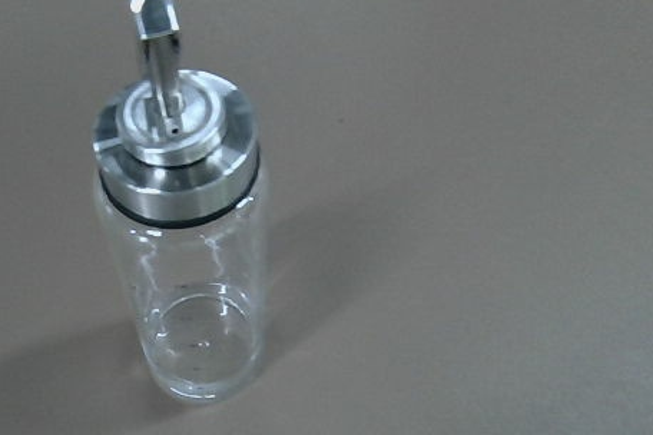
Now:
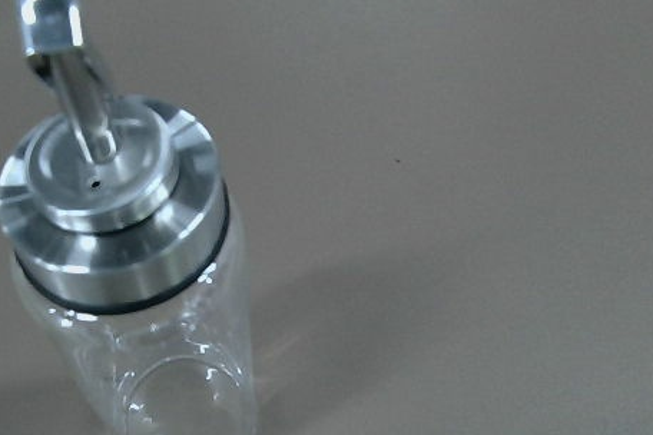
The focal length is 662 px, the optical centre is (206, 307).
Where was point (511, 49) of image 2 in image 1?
[421, 22]
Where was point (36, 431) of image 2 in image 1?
[75, 377]
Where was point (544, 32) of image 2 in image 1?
[446, 5]
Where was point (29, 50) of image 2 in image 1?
[136, 37]
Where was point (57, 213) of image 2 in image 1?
[143, 151]
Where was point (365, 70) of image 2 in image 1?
[304, 50]
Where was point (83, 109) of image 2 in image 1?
[165, 77]
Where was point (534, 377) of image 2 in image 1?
[473, 279]
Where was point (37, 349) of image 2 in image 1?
[63, 311]
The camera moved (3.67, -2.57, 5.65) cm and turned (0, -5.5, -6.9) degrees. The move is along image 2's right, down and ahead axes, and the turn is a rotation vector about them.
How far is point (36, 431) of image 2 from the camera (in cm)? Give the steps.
Match in image 1: (75, 377)
Lens distortion: small
Corrected for the turn = (75, 377) rotated by (0, 5.5, 6.9) degrees = (133, 364)
Disparity in x = 133 - 36 = 97 px
Pixels from centre = 133 - 206 = -73 px
Depth = (focal length × move right - pixels from centre × move ahead) / disparity = (662 × 3.67 - (-73) × 5.65) / 97 = (2429.54 - (-412.45)) / 97 = 2841.99 / 97 = 29.3 cm
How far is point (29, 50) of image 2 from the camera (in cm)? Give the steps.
Match in image 1: (136, 37)
Lens distortion: small
Corrected for the turn = (136, 37) rotated by (0, 5.5, 6.9) degrees = (232, 35)
Disparity in x = 232 - 29 = 203 px
Pixels from centre = 232 - 206 = 26 px
Depth = (focal length × move right - pixels from centre × move ahead) / disparity = (662 × 3.67 - 26 × 5.65) / 203 = (2429.54 - 146.9) / 203 = 2282.64 / 203 = 11.2 cm
